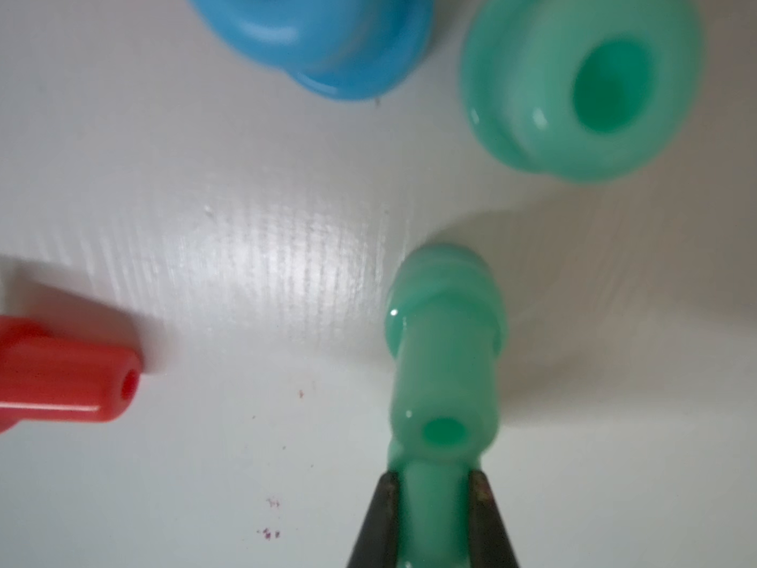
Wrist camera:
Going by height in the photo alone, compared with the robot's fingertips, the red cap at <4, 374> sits higher.
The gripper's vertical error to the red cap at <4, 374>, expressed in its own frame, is 37 mm up.
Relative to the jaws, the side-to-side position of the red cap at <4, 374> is 96 mm left.
